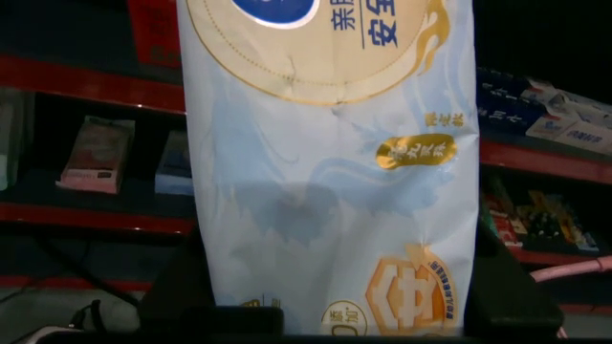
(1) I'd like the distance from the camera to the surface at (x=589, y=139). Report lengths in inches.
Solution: 22.8 in
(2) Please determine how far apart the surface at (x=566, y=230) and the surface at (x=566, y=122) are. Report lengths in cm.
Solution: 72.3 cm
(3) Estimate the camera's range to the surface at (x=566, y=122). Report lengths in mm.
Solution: 557 mm
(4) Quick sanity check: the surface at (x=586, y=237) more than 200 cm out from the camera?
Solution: No
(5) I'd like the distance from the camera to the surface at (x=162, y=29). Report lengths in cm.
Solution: 38.2 cm
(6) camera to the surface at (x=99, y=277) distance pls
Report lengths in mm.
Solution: 990 mm
